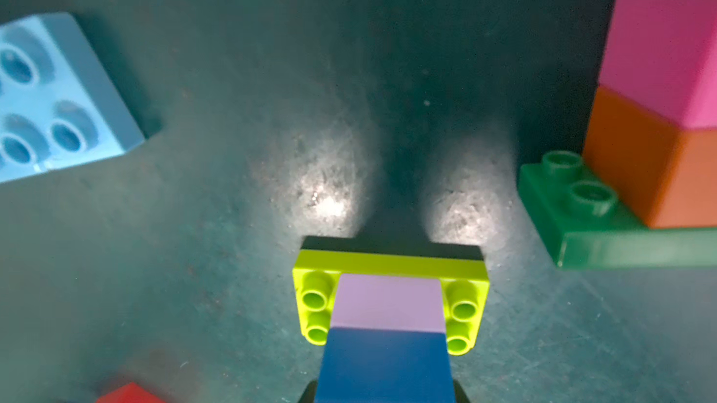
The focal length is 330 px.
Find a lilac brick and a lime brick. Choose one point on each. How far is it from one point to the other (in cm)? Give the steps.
Lilac brick: at (388, 302), depth ≈ 9.1 cm
Lime brick: at (388, 264), depth ≈ 10.6 cm
Difference across the image ≈ 0.8 cm
Depth difference = 10.6 - 9.1 = 1.5 cm
Total distance = √(difference across the image² + depth difference²) = √(0.8² + 1.5²) = 1.7 cm
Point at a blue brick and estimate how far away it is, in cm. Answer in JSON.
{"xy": [383, 373], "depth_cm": 7.4}
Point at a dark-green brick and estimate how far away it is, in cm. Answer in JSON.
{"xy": [659, 243], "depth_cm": 6.5}
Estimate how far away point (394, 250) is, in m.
0.11
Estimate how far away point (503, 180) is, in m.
0.10
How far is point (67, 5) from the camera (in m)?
0.08
